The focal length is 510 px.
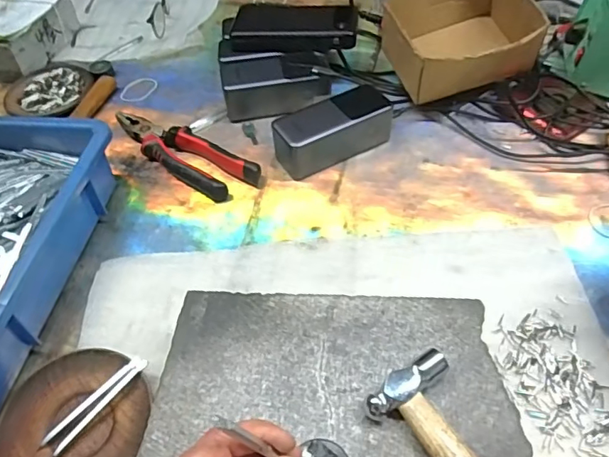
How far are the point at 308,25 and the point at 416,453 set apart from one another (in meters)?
0.510

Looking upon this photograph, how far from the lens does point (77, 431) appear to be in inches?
15.48

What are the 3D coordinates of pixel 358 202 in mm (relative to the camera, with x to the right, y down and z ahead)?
(56, -27, 532)

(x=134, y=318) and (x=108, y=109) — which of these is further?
(x=108, y=109)

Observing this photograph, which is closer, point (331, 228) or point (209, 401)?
point (209, 401)

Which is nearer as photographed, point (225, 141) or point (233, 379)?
point (233, 379)

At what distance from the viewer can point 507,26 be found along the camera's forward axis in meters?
0.617

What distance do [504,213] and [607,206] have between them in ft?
0.335

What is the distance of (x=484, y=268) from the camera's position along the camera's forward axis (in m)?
0.468

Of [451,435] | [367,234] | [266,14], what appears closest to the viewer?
[451,435]

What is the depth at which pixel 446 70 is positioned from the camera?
21.77 inches

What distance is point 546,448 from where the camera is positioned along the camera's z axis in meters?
0.370

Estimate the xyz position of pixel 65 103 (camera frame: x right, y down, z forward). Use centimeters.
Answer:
(-30.6, -16.0, 65.6)

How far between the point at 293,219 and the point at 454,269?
0.538 feet

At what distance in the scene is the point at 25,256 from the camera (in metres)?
0.420

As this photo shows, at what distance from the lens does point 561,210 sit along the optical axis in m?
0.508

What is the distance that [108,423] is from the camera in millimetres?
398

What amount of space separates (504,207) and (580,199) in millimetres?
76

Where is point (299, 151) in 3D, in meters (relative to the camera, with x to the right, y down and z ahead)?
(-0.005, -0.080, 0.529)

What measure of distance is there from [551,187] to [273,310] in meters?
0.327

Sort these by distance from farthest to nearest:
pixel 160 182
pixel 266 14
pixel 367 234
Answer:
pixel 266 14
pixel 160 182
pixel 367 234

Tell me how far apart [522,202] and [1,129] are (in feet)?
1.777

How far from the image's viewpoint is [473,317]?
0.377m
